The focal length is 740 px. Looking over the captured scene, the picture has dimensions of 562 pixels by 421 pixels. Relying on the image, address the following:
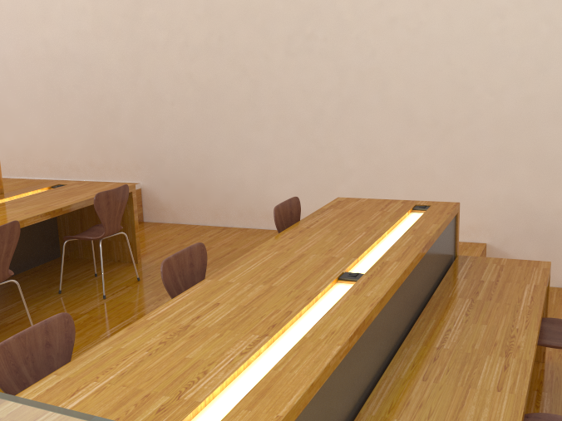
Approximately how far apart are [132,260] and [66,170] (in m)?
2.53

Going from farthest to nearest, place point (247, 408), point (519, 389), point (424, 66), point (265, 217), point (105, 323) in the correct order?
point (265, 217) > point (424, 66) > point (105, 323) > point (519, 389) > point (247, 408)

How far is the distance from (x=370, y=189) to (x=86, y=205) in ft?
7.73

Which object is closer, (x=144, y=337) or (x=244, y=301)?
(x=144, y=337)

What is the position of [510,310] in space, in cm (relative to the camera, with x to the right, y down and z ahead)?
(107, 47, 348)

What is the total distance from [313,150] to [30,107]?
2.98 m

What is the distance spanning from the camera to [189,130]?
21.7ft

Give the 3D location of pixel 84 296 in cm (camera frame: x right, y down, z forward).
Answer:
(-130, 57, 482)

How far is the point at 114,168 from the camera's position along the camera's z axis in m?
7.01

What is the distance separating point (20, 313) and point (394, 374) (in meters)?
2.66

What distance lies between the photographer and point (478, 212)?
5.82 metres

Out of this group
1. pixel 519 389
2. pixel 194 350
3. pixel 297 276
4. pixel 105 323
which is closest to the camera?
pixel 194 350

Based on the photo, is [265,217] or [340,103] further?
[265,217]

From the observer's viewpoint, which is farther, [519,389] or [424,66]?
[424,66]

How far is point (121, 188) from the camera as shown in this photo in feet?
16.0

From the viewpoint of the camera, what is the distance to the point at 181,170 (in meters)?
6.74

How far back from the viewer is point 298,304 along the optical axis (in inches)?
107

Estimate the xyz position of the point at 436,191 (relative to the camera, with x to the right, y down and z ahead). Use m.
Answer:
(1.23, -0.15, 5.90)

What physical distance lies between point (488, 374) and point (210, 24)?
14.4 ft

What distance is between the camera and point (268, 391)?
201 centimetres

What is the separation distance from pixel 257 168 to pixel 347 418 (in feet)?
13.6

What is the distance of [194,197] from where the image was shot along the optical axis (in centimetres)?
674

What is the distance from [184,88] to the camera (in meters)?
6.55
